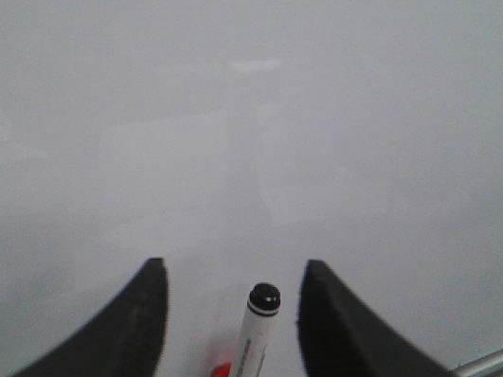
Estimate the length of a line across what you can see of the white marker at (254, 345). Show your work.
Physical span ≈ 1.3 cm
Endpoints: (238, 341), (265, 348)
Span in the image = √((265 − 238)² + (348 − 341)²) = 28 px
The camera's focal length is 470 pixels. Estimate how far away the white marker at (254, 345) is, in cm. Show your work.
Distance = focal length × physical span ÷ span in the image = 470 × 1.3 ÷ 28 = 21.8 cm
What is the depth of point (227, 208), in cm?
21.3
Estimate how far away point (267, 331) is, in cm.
21.6
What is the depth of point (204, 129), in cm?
19.4
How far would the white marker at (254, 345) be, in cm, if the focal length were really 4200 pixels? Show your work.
Distance = focal length × physical span ÷ span in the image = 4200 × 1.3 ÷ 28 = 195.0 cm
